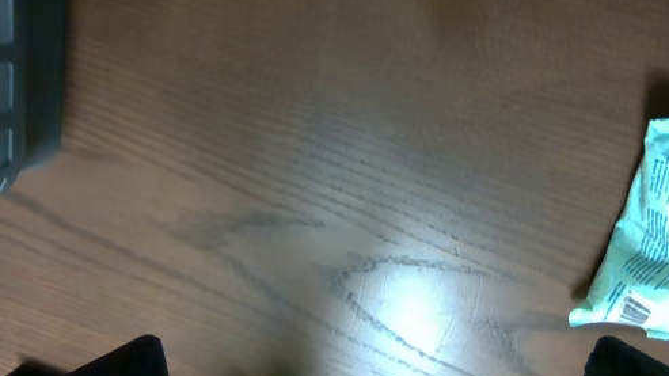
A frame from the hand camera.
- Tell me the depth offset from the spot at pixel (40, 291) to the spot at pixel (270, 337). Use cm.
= -4.9
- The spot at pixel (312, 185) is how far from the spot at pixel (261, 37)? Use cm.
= 9.2
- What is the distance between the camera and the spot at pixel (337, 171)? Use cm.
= 27.2
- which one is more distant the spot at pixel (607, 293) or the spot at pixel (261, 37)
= spot at pixel (261, 37)
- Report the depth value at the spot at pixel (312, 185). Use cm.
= 27.9
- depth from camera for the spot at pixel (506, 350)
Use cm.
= 27.1
